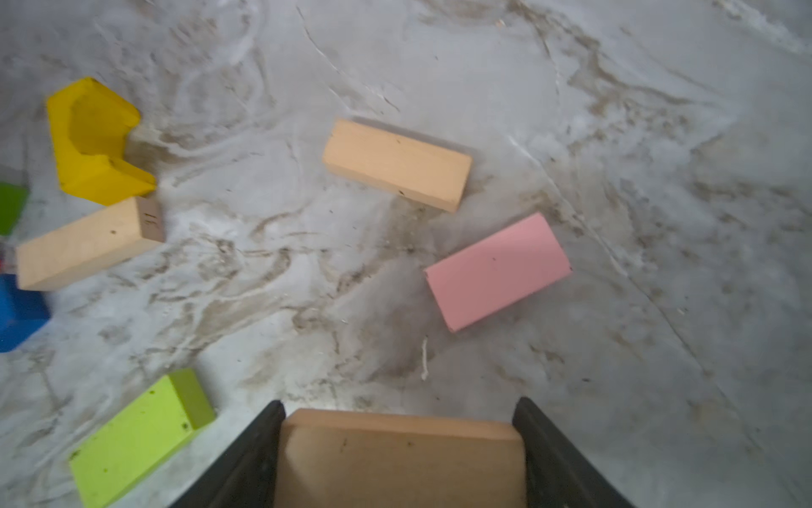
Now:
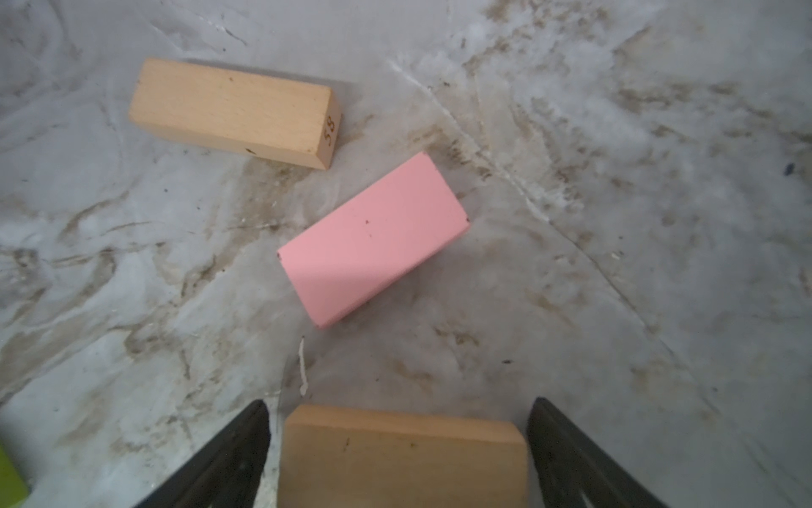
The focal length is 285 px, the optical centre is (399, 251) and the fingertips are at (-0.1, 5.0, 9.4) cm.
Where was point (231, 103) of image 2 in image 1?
[397, 159]
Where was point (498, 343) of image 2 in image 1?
[579, 364]
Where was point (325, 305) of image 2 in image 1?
[459, 315]
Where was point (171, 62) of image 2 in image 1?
[354, 123]
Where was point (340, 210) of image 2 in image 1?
[473, 247]
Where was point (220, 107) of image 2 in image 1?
[388, 160]
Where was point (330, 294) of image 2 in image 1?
[463, 308]
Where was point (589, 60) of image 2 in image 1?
[670, 155]
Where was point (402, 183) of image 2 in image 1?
[523, 233]
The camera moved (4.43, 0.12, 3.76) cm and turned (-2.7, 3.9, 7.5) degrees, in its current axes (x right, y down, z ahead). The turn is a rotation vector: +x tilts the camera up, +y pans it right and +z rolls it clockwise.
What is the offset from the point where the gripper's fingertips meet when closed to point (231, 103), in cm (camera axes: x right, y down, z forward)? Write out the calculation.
In image 1: (397, 159)
Lens distortion: small
Corrected for the turn = (397, 159) rotated by (2.7, -3.9, -7.5) degrees = (364, 146)
Parallax in x = 364 - 231 = 133 px
Pixels from centre = 364 - 399 = -35 px
Depth = (focal length · move right - pixels from centre · move ahead) / parallax = (285 · 4.43 - (-35) · 3.76) / 133 = (1262.55 - (-131.6)) / 133 = 1394.15 / 133 = 10.5 cm
Right of the camera ≈ -6.2 cm
Down from the camera ≈ -5.1 cm
From the fingertips = (right, down, depth) - fingertips = (-6.2, -5.1, 10.5) - (-0.1, 5.0, 9.4) = (-6.1, -10.1, 1.1) cm
Between the fingers? no
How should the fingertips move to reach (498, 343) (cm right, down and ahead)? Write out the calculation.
In image 1: (579, 364)
Lens distortion: small
Corrected for the turn = (579, 364) rotated by (2.7, -3.9, -7.5) degrees = (562, 323)
Parallax in x = 562 - 498 = 64 px
Pixels from centre = 562 - 399 = 163 px
Depth = (focal length · move right - pixels from centre · move ahead) / parallax = (285 · 4.43 - 163 · 3.76) / 64 = (1262.55 - 612.88) / 64 = 649.67 / 64 = 10.2 cm
Right of the camera ≈ 3.5 cm
Down from the camera ≈ 3.1 cm
From the fingertips = (right, down, depth) - fingertips = (3.5, 3.1, 10.2) - (-0.1, 5.0, 9.4) = (3.6, -1.9, 0.8) cm
Between the fingers? maybe
